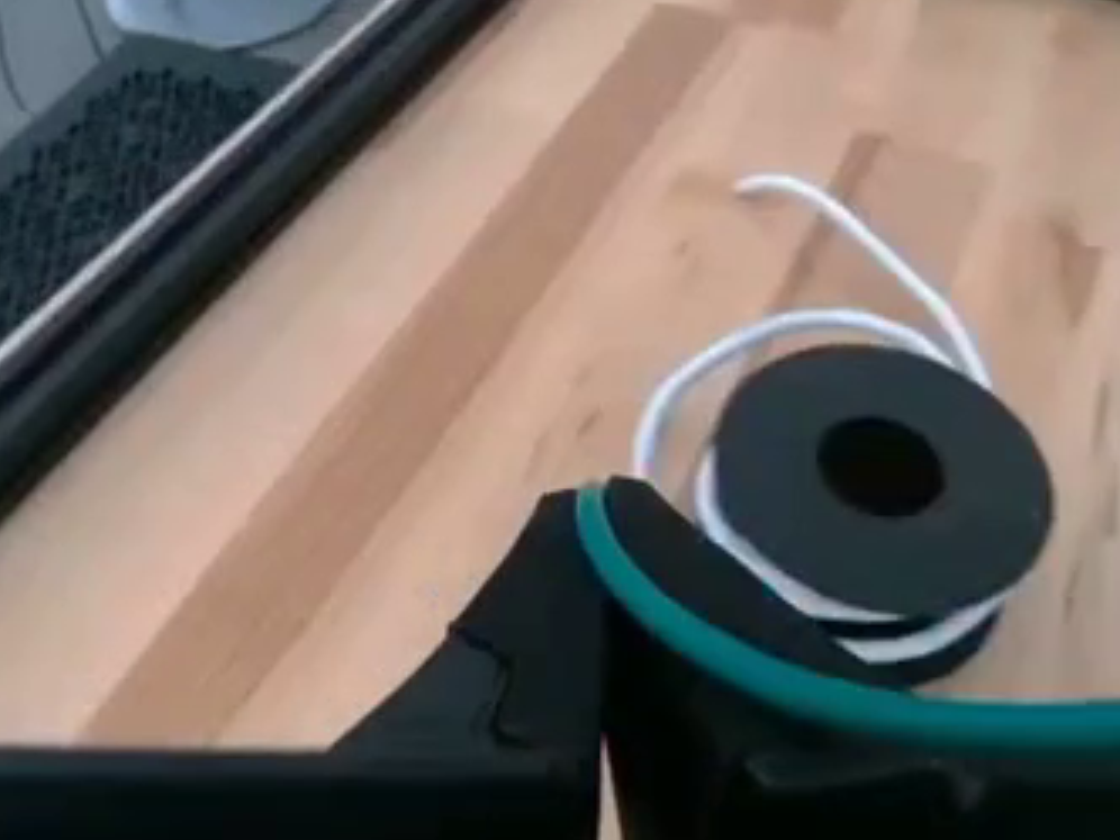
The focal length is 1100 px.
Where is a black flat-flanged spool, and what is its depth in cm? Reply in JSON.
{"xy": [885, 490], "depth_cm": 23.1}
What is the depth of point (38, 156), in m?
0.65
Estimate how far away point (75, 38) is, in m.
1.77
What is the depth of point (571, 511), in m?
0.10
